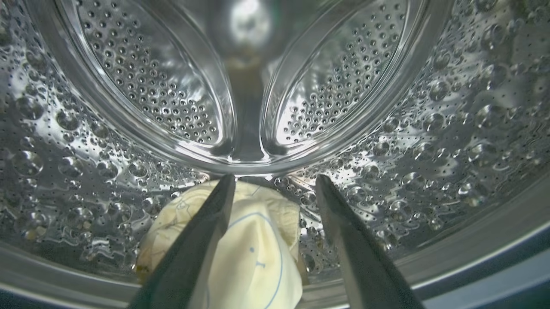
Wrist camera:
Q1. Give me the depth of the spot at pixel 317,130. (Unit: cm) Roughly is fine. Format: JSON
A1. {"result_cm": 41}

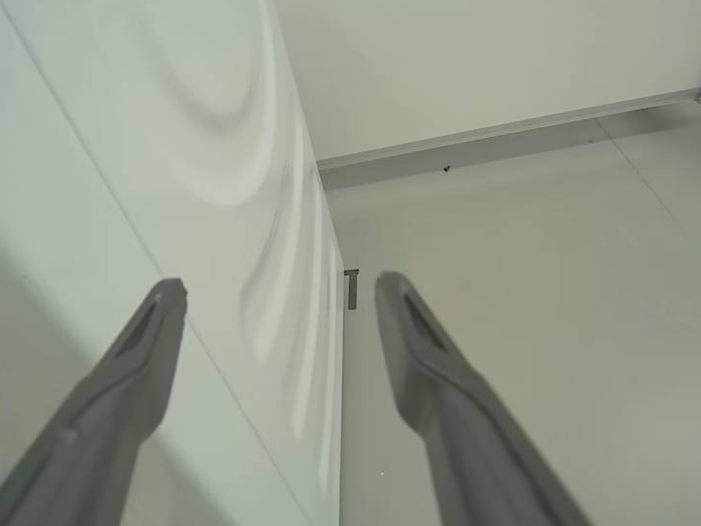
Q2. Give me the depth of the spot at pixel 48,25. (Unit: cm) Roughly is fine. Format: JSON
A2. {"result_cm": 14}

